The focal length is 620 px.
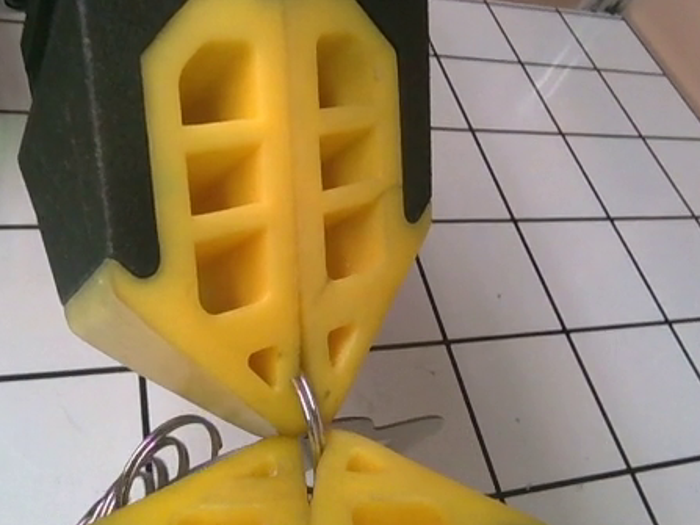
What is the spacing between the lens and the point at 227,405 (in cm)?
8.8

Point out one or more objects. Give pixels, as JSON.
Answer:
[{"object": "thin keyring", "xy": [309, 401]}]

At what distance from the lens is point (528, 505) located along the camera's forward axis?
381mm

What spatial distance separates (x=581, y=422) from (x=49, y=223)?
40.5cm

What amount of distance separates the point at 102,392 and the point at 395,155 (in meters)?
0.29

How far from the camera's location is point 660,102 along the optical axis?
692 mm

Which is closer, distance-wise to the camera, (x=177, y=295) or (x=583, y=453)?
(x=177, y=295)

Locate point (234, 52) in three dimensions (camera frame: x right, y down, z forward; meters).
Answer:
(-0.015, -0.027, 0.076)

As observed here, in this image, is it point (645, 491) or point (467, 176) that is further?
point (467, 176)

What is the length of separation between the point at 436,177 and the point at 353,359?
0.43 metres

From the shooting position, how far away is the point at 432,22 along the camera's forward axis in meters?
0.64

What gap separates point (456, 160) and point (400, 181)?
0.45m

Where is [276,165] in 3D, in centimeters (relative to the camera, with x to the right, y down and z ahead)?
(-1.0, -1.3, 7.9)

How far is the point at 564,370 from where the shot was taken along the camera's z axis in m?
0.45

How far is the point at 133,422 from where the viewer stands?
32.8 centimetres

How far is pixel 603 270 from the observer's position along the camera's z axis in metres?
0.52

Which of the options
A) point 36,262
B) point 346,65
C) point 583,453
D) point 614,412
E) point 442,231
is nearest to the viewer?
point 346,65

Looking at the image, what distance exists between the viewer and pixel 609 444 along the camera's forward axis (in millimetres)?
424
